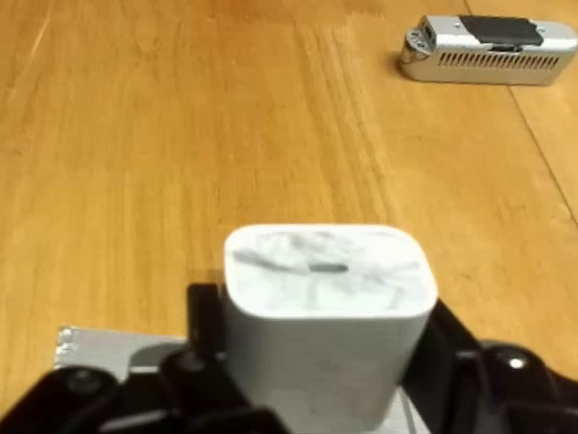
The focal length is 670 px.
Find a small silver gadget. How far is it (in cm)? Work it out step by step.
Pixel: (465, 47)
Edge pixels: (403, 46), (576, 53)
Size in the image = √((576 − 403)² + (53 − 46)²) = 173 px
Real size ≈ 8.7 cm
Distance from the camera = focal length × real size ÷ size in the image = 670 × 8.7 ÷ 173 = 33.7 cm
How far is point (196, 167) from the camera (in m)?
0.28
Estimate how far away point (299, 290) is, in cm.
14.2
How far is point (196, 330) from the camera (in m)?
0.14
